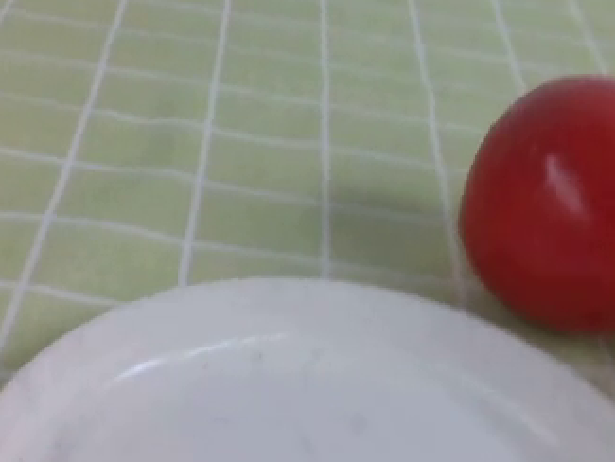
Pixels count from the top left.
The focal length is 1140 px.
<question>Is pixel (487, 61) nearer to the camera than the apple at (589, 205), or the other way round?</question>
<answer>The apple at (589, 205)</answer>
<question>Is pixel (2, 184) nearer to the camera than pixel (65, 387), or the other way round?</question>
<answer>Pixel (65, 387)</answer>
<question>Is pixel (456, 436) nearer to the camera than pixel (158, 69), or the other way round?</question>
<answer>Pixel (456, 436)</answer>
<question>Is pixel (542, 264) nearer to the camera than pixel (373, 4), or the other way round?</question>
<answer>Pixel (542, 264)</answer>
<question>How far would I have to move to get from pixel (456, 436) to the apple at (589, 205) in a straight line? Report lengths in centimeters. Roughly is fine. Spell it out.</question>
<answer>Eight centimetres</answer>
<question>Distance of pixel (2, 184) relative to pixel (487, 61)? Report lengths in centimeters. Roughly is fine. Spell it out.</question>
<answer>Twenty-six centimetres</answer>
